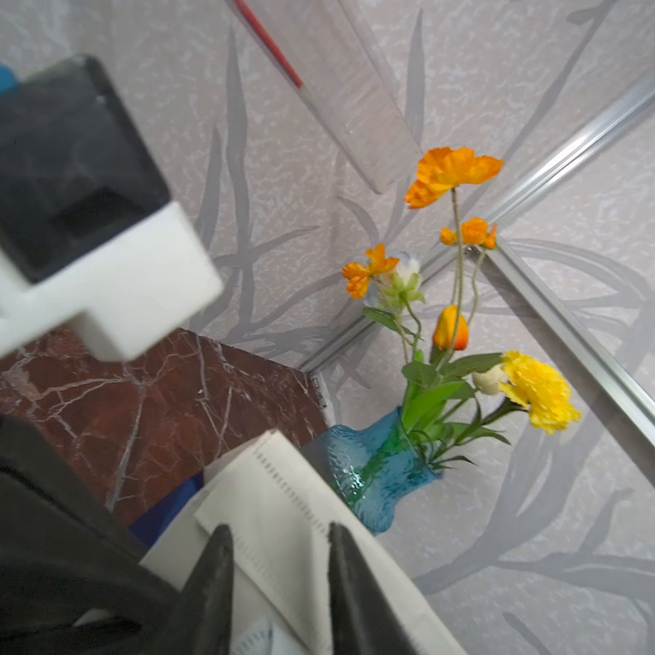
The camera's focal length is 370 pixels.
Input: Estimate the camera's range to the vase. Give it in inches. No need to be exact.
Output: Approximately 16 inches.
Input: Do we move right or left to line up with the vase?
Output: Right.
